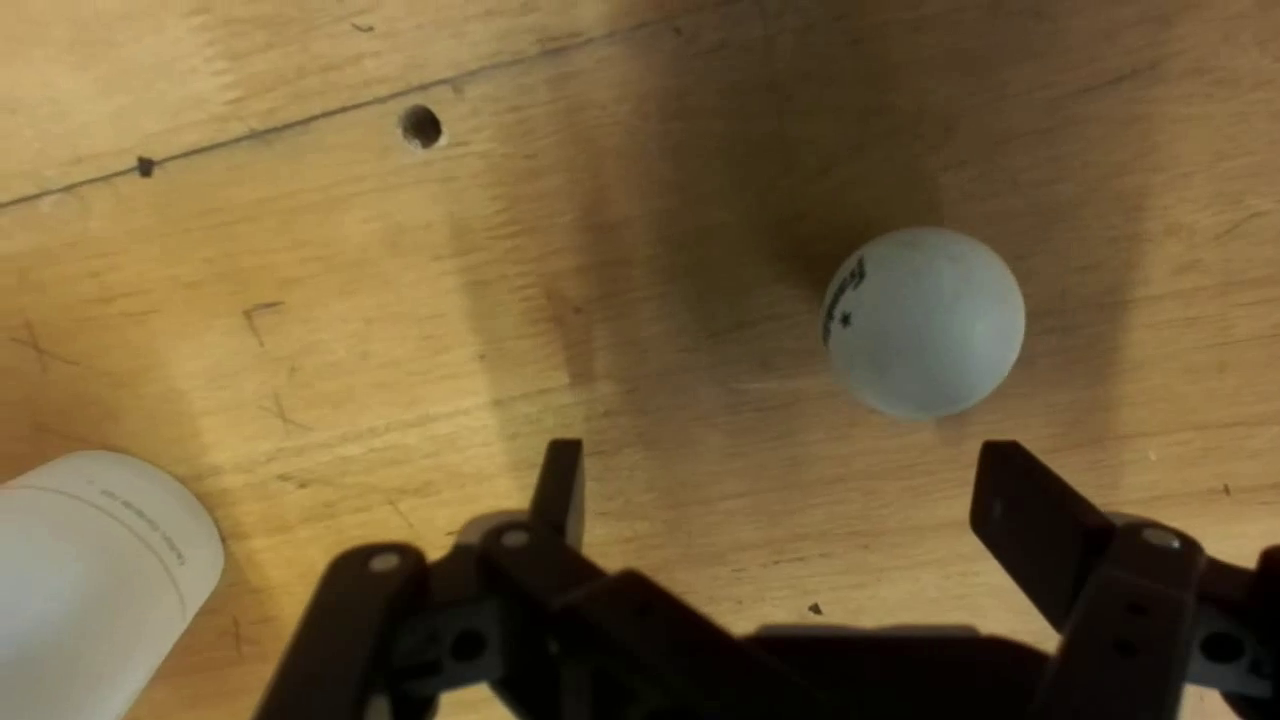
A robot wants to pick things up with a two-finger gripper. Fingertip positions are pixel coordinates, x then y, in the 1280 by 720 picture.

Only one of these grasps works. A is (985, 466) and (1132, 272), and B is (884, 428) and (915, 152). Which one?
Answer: B

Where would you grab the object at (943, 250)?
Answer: [[790, 374], [1026, 212]]

